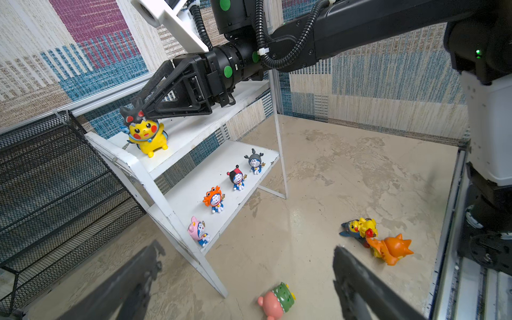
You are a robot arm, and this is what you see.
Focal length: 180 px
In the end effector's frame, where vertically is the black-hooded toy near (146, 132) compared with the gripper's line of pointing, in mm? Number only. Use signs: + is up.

11

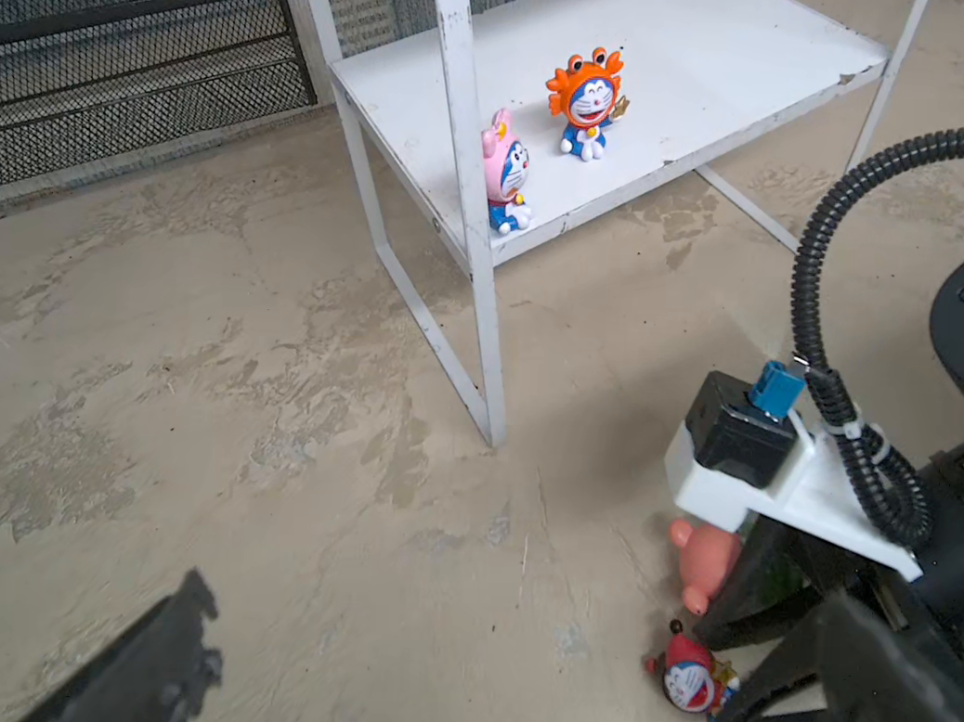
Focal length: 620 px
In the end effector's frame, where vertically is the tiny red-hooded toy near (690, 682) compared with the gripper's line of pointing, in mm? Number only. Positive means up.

-208

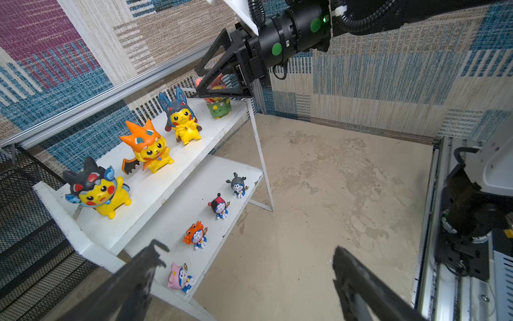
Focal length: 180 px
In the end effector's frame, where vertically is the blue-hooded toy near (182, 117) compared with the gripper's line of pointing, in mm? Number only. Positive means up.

18

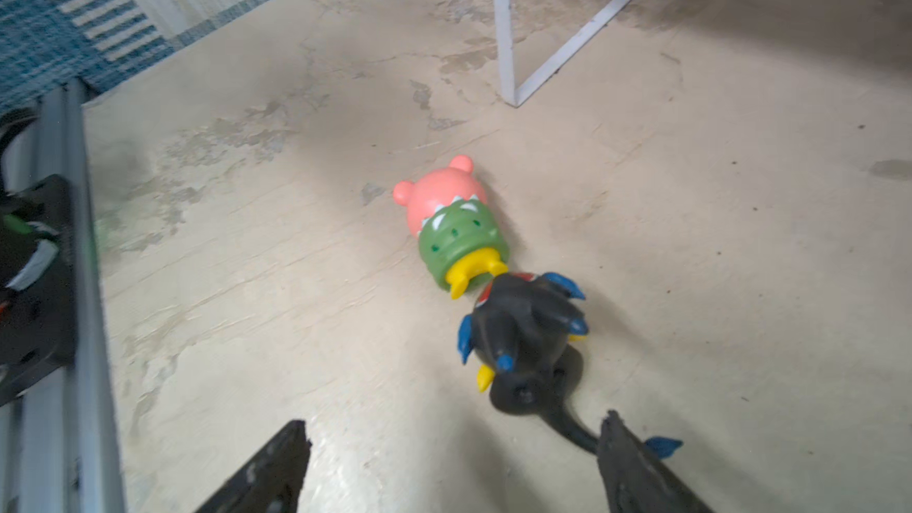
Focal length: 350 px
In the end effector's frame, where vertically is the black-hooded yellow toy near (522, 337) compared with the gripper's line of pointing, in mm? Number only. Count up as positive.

14

